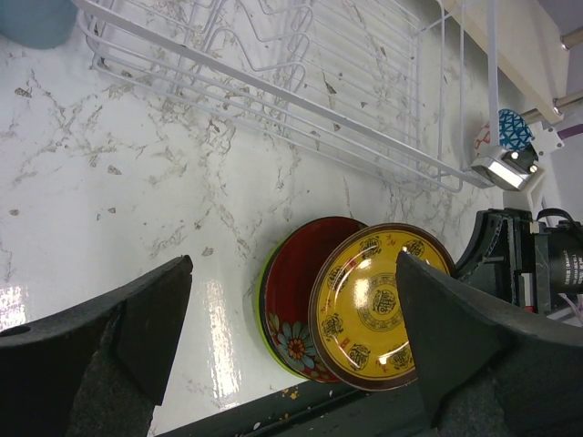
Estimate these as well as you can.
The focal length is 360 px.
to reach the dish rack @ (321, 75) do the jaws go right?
yes
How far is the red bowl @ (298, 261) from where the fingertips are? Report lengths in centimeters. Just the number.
18.8
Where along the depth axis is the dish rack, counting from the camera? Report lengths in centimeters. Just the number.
42.6
